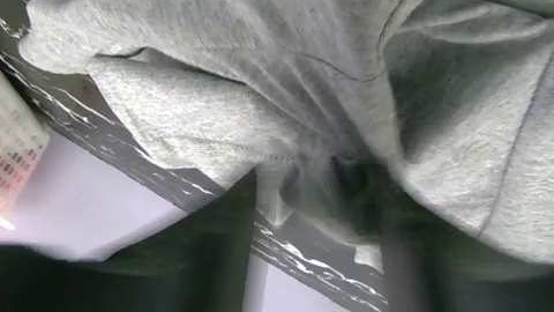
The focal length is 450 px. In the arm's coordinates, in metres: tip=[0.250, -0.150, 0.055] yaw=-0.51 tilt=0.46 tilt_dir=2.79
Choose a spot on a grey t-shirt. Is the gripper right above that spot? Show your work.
Grey t-shirt: pixel (453, 7)
Where the gripper would land: (319, 171)
Offset right in the image ≈ 0.022 m
Offset up in the image ≈ 0.048 m
Image right, in the arm's axes = (cos(yaw), sin(yaw)) = (cos(-0.51), sin(-0.51)) = (0.873, -0.488)
Image up, in the arm's axes = (-sin(yaw), cos(yaw)) = (0.488, 0.873)
Move = offset right × image right + offset up × image up = 0.022 × (0.873, -0.488) + 0.048 × (0.488, 0.873) = (0.043, 0.031) m
New position = tip + move = (0.250, -0.150) + (0.043, 0.031) = (0.293, -0.119) m
Distance to move = √(0.043² + 0.031²) = 0.053 m
Lined up (within 0.02 m)? 0.053 ≥ 0.02, so no
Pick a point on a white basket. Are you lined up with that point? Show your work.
White basket: pixel (1, 140)
Where the gripper would land: (319, 171)
Offset right in the image ≈ -0.347 m
Offset up in the image ≈ -0.236 m (measured in the arm's xy plane; from this camera angle, the point appears above the landing spot)
Image right, in the arm's axes = (cos(yaw), sin(yaw)) = (cos(-0.51), sin(-0.51)) = (0.873, -0.488)
Image up, in the arm's axes = (-sin(yaw), cos(yaw)) = (0.488, 0.873)
Move = offset right × image right + offset up × image up = -0.347 × (0.873, -0.488) + (-0.236) × (0.488, 0.873) = (-0.418, -0.037) m
New position = tip + move = (0.250, -0.150) + (-0.418, -0.037) = (-0.168, -0.187) m
Distance to move = √((-0.418)² + (-0.037)²) = 0.420 m
Lined up (within 0.02 m)? 0.420 ≥ 0.02, so no
